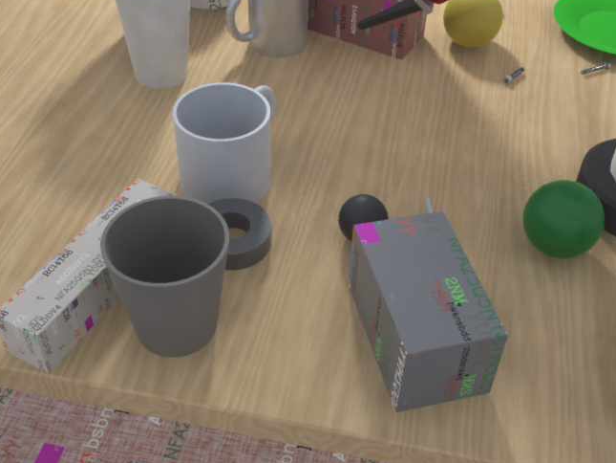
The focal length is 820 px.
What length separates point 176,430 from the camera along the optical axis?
1.615 m

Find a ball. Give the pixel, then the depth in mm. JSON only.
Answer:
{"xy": [473, 17], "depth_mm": 890}

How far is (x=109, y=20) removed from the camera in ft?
3.132

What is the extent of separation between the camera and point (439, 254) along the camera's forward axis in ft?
1.996

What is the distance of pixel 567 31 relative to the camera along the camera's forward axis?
0.940 m

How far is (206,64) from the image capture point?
897mm

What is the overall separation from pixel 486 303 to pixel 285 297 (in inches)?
6.70

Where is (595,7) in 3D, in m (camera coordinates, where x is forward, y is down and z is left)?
(0.999, -0.275, -0.353)

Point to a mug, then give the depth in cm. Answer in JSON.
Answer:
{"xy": [274, 3], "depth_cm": 86.3}

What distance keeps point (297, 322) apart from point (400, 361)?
116mm

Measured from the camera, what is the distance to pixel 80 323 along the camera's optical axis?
62.3 centimetres

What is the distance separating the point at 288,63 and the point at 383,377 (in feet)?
1.381

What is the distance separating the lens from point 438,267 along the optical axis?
599 millimetres

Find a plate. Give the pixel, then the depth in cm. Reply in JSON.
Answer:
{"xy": [604, 17], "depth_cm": 98.8}

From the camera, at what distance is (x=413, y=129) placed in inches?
32.56

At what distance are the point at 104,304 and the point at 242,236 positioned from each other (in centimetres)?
12.3

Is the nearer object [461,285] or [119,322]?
[461,285]

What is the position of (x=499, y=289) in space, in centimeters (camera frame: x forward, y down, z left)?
(67.9, 4.8, -15.8)
